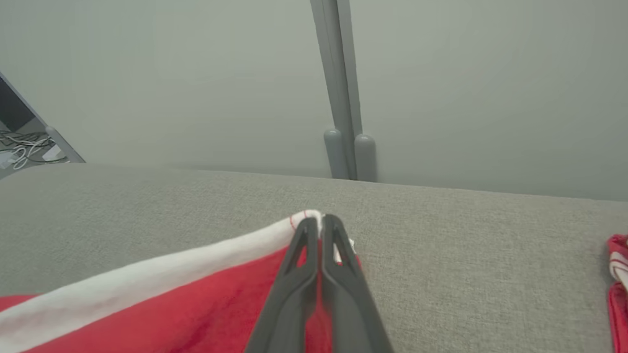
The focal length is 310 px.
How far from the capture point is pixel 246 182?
0.346 meters

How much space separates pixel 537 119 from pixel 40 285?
0.641m

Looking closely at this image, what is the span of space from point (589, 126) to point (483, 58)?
0.186 metres

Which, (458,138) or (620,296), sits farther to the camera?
(458,138)

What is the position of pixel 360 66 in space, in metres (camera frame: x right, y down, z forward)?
(0.074, -0.175, 0.501)

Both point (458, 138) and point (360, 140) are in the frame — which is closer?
point (458, 138)

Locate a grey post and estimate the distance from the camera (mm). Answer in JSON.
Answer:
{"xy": [340, 72], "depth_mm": 541}

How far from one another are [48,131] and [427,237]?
1190 millimetres

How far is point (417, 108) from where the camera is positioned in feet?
1.680

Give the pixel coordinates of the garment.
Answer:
(133, 345)

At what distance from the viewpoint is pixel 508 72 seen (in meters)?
0.427

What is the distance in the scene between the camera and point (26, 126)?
5.256 feet

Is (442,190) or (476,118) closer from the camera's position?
(442,190)

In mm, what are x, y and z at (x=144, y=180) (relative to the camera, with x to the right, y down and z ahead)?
(-218, 5, 390)

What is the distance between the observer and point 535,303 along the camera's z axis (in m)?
0.186

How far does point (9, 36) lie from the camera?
73.9 cm

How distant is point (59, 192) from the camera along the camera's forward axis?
403 mm

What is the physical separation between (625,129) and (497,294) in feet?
1.345

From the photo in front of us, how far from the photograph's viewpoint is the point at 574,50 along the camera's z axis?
1.253 feet
